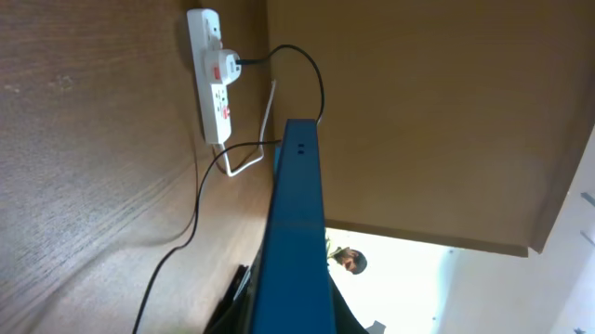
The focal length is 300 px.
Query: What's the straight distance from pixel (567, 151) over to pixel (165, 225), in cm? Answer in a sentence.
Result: The actual distance between pixel (567, 151) and pixel (165, 225) is close to 89.8 centimeters.
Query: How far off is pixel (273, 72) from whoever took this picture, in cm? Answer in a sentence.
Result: The range from the camera to pixel (273, 72) is 84.1 centimeters.
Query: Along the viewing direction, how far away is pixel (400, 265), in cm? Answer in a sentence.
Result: Looking through the camera, pixel (400, 265) is about 312.5 centimeters away.
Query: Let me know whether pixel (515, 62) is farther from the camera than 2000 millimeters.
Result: no
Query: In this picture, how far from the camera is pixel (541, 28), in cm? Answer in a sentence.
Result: Relative to the camera, pixel (541, 28) sits at a depth of 64.6 centimeters.
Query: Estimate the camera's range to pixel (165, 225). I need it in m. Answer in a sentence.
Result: Pixel (165, 225) appears at a camera distance of 0.416 meters.
